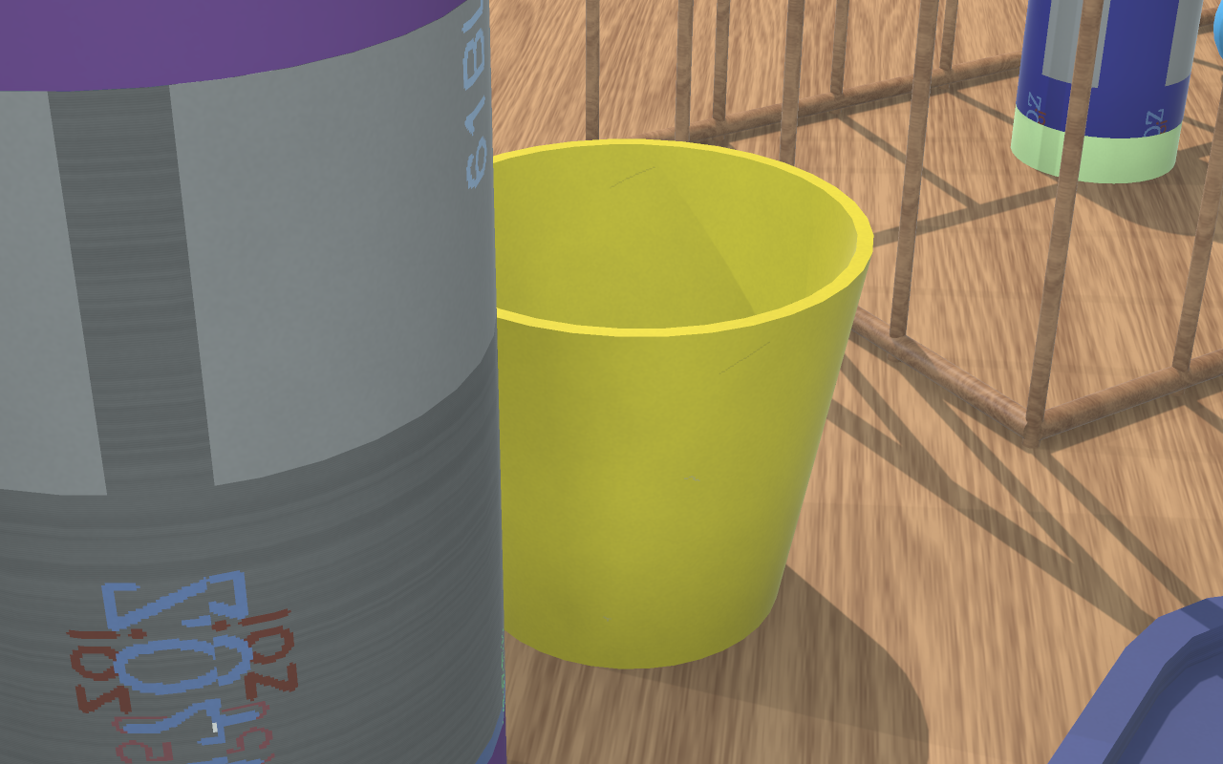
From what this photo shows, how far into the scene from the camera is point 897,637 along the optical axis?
36.2 centimetres

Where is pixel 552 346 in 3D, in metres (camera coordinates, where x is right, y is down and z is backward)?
(-0.010, -0.006, -0.306)

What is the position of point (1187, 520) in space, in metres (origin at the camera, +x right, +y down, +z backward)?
(0.127, 0.031, -0.400)

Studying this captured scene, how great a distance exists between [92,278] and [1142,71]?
16.66 inches

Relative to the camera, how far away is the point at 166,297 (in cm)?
19.8

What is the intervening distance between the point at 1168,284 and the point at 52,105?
38.3cm

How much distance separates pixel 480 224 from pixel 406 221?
0.064 ft

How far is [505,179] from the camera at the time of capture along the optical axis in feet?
1.217

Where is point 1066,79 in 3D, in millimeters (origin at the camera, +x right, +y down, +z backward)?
(139, -93, -557)

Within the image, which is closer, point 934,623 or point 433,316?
point 433,316

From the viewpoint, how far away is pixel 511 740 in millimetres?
334

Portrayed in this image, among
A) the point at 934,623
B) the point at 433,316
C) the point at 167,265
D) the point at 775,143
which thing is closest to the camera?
the point at 167,265

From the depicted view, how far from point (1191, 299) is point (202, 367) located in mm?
298

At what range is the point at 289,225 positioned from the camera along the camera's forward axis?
0.657 ft

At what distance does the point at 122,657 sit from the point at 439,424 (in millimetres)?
48

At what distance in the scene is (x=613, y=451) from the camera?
31.8 centimetres

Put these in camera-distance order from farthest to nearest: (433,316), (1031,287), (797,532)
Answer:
(1031,287) → (797,532) → (433,316)

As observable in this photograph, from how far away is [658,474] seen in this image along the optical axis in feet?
1.054

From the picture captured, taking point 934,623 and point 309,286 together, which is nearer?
point 309,286

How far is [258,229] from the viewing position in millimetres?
198

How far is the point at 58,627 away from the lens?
0.717ft

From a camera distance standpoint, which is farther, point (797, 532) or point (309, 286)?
point (797, 532)

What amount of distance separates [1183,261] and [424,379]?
349 millimetres
